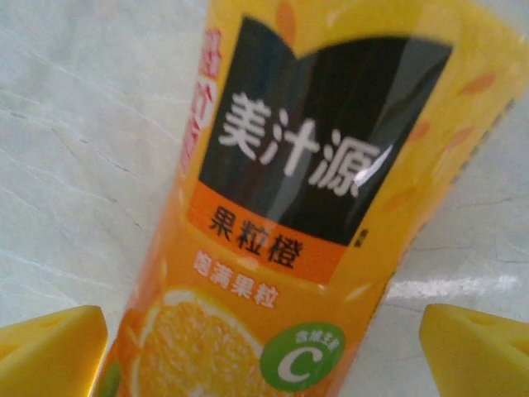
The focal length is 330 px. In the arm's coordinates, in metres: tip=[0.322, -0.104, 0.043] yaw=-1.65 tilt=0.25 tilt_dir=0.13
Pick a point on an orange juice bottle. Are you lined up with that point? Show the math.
Orange juice bottle: pixel (342, 112)
Spot straight below the gripper: (265, 279)
Gap right in the image ~ 0.013 m
Gap up in the image ~ 0.056 m
Image right, in the arm's axes = (cos(yaw), sin(yaw)) = (cos(-1.65), sin(-1.65)) = (-0.079, -0.997)
Image up, in the arm's axes = (-sin(yaw), cos(yaw)) = (0.997, -0.079)
Move = gap right * image right + gap up * image up = 0.013 * (-0.079, -0.997) + 0.056 * (0.997, -0.079) = (0.055, -0.017) m
Goal = tip + move = (0.322, -0.104) + (0.055, -0.017) = (0.377, -0.121) m
Distance to move = sqrt(0.055**2 + (-0.017)**2) = 0.058 m
Lined up (within 0.02 m)? 0.058 >= 0.02, so no
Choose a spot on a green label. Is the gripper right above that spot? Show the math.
Green label: pixel (306, 351)
Spot straight below the gripper: (265, 279)
Gap right in the image ~ 0.009 m
Gap up in the image ~ 0.015 m (measured in the arm's xy plane; from this camera angle, the point appears below the landing spot)
Image right, in the arm's axes = (cos(yaw), sin(yaw)) = (cos(-1.65), sin(-1.65)) = (-0.079, -0.997)
Image up, in the arm's axes = (-sin(yaw), cos(yaw)) = (0.997, -0.079)
Move = gap right * image right + gap up * image up = 0.009 * (-0.079, -0.997) + 0.015 * (0.997, -0.079) = (0.014, -0.010) m
Goal = tip + move = (0.322, -0.104) + (0.014, -0.010) = (0.336, -0.114) m
Distance to move = sqrt(0.014**2 + (-0.010)**2) = 0.017 m
Lined up (within 0.02 m)? 0.017 < 0.02, so yes
